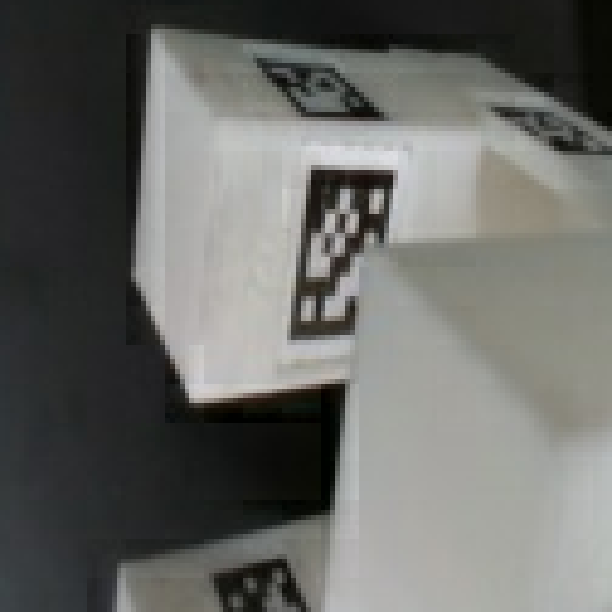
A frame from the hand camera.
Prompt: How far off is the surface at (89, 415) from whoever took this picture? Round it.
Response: Seen from the camera, the surface at (89, 415) lies at a depth of 0.20 meters.

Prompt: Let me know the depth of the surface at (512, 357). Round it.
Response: The surface at (512, 357) sits 0.10 meters from the camera.

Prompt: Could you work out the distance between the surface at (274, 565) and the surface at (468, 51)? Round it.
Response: A straight line from the surface at (274, 565) to the surface at (468, 51) would be 0.09 meters long.

